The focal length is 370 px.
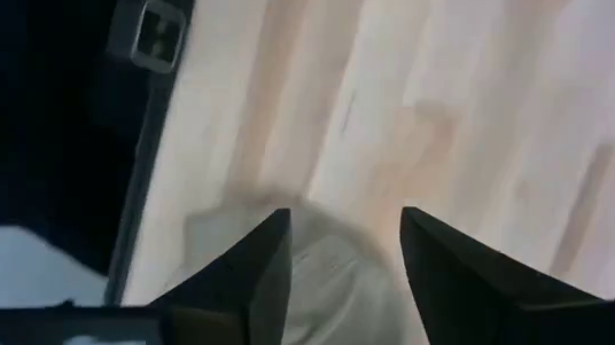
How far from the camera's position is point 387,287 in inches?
11.19

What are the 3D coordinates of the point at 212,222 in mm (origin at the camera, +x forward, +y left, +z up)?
(319, 80, -43)

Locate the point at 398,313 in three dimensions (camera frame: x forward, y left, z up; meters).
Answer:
(0.284, -0.070, -0.107)

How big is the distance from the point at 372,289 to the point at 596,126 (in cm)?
19.2

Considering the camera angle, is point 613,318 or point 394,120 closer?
point 613,318

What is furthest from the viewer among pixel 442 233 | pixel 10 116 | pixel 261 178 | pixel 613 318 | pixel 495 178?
pixel 10 116

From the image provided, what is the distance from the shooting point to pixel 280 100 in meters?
0.297

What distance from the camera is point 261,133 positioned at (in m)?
0.302

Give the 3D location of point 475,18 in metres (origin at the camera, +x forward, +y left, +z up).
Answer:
(0.255, -0.118, 0.108)

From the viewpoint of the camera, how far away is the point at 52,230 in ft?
1.246

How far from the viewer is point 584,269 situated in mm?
249

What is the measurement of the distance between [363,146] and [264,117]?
0.083 m

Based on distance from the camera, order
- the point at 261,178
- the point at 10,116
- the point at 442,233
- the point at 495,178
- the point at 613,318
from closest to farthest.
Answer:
1. the point at 613,318
2. the point at 442,233
3. the point at 495,178
4. the point at 261,178
5. the point at 10,116

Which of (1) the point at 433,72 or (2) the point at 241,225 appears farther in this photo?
(2) the point at 241,225

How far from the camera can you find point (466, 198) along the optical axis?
0.874 feet

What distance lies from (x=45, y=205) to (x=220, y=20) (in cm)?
25.9

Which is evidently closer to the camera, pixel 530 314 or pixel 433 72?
pixel 530 314

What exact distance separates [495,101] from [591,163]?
0.245 ft

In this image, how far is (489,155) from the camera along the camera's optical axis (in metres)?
0.260

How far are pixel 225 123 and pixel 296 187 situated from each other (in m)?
0.080

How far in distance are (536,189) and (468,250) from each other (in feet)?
0.714

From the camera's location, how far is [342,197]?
0.945 feet

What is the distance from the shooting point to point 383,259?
0.285 m
